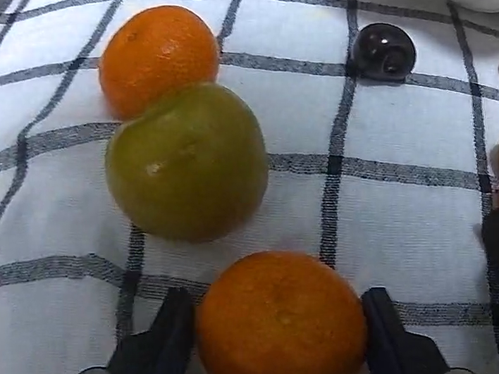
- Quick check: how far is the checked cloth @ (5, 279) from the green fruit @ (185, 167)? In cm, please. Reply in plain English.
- The checked cloth @ (5, 279) and the green fruit @ (185, 167) sit about 7.9 centimetres from each other.
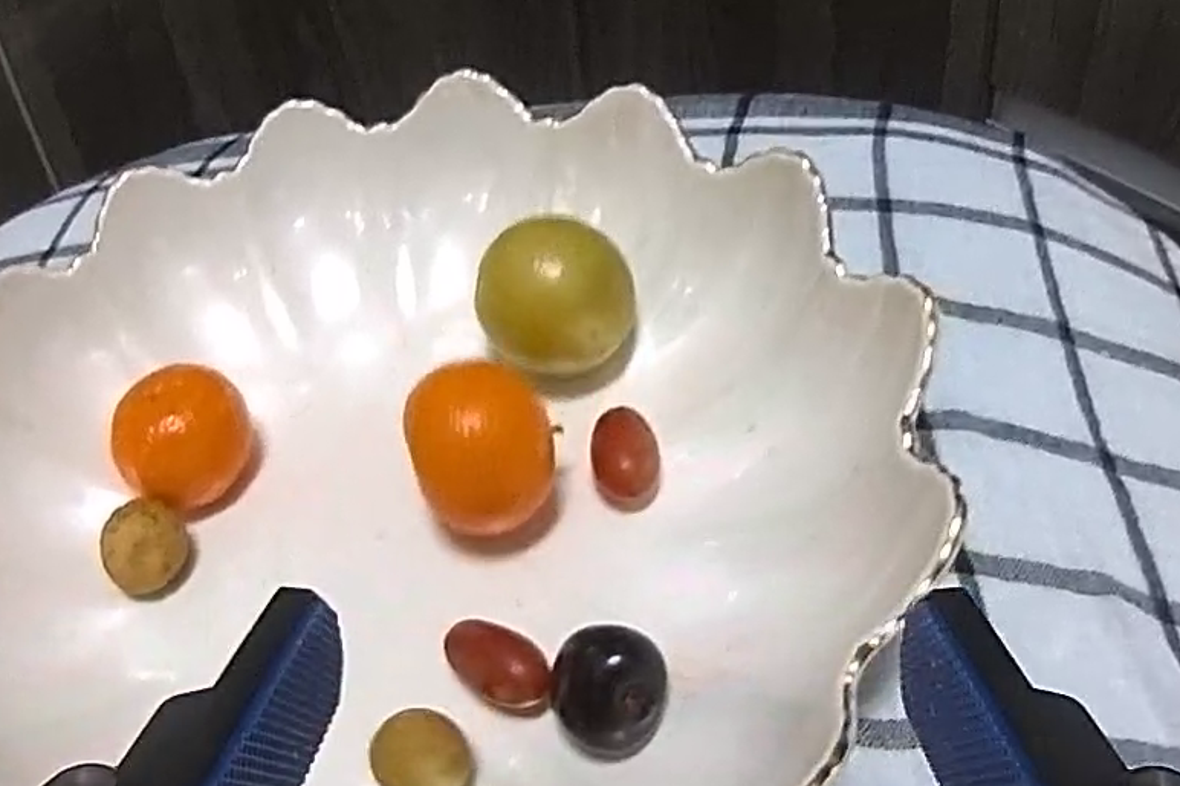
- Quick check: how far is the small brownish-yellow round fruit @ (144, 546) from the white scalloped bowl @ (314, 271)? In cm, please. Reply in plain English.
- The small brownish-yellow round fruit @ (144, 546) and the white scalloped bowl @ (314, 271) sit about 11.6 centimetres from each other.
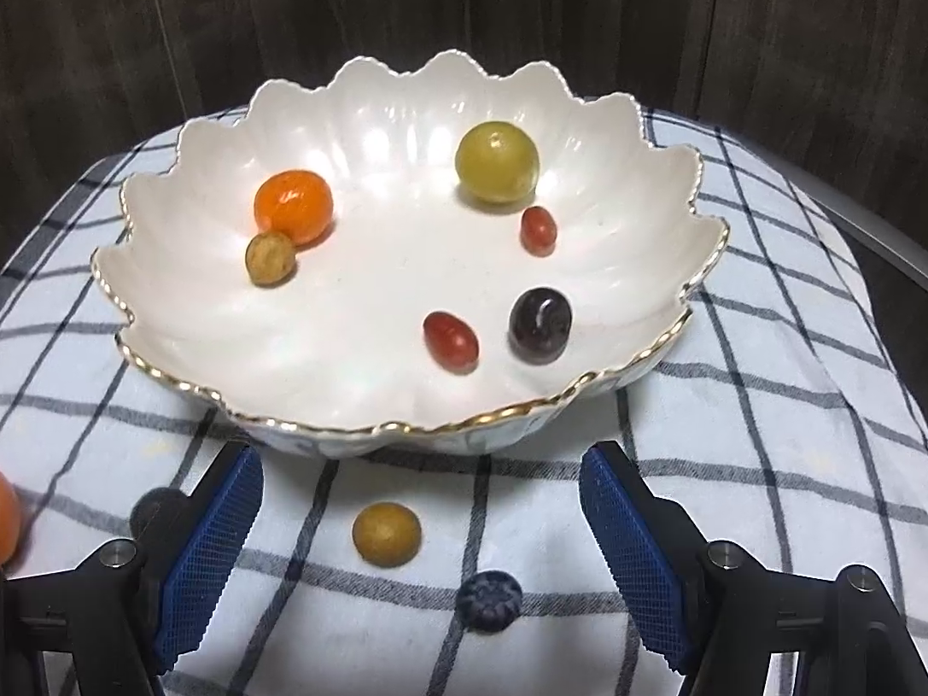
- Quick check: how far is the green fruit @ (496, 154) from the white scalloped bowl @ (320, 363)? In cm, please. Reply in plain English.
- The green fruit @ (496, 154) and the white scalloped bowl @ (320, 363) sit about 14.4 centimetres from each other.
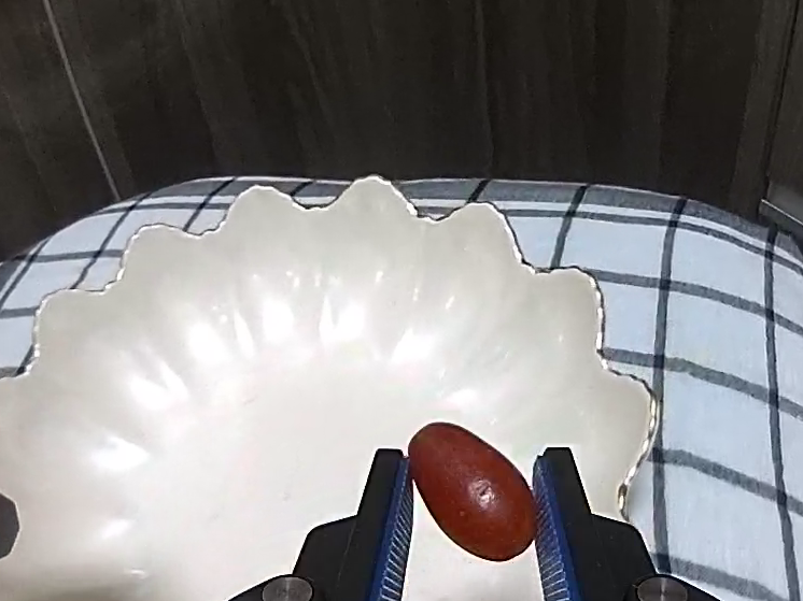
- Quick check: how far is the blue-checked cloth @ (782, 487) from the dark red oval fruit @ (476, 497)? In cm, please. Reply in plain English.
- The blue-checked cloth @ (782, 487) and the dark red oval fruit @ (476, 497) sit about 20.8 centimetres from each other.
